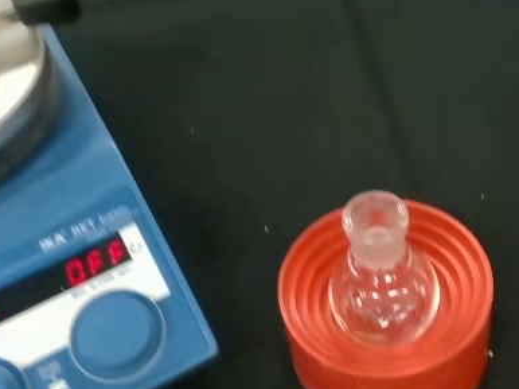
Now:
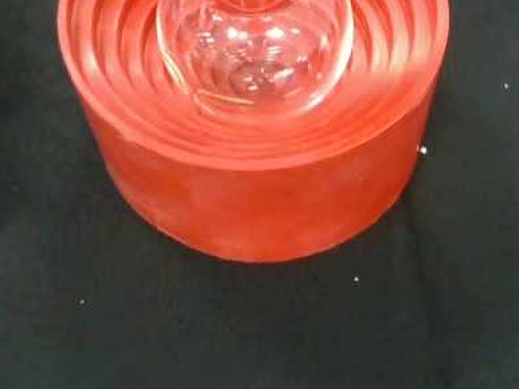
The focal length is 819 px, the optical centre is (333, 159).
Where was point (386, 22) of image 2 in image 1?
[457, 280]
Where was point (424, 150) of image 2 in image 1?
[491, 354]
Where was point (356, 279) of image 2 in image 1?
out of view
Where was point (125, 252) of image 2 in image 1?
out of view
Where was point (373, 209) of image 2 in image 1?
out of view
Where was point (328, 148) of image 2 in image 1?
[432, 361]
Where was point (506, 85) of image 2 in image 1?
out of view
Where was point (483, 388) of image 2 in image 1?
out of view
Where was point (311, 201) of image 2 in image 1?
out of view
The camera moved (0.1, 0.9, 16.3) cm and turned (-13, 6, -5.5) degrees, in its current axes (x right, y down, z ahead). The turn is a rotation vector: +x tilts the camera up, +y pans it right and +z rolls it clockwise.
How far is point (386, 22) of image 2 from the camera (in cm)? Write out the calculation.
In image 1: (457, 280)
Lens distortion: small
Corrected for the turn = (457, 280) rotated by (13, -6, 5.5) degrees = (366, 100)
Disparity in y = 100 − 22 = 78 px
Pixels from centre = 100 − 159 = -59 px
Depth = (focal length × move down − pixels from centre × move ahead) / disparity = (819 × 0.9 − (-59) × 16.3) / 78 = (737.1 − (-961.7)) / 78 = 1698.8 / 78 = 21.8 cm
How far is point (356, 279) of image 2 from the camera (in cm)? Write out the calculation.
In image 1: out of view, so can't triangulate
Estimated depth ≈ 21.8 cm
